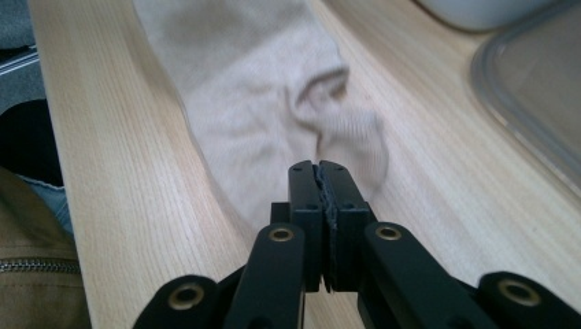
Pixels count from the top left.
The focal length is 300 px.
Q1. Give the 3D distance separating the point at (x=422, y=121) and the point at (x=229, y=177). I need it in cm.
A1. 10.0

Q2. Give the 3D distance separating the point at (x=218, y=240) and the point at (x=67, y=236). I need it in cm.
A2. 14.5

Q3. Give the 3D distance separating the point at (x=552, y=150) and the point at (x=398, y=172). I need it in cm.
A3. 7.3

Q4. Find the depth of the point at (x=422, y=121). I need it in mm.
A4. 150

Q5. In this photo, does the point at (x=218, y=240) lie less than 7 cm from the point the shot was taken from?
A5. No.

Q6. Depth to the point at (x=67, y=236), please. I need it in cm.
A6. 20.7

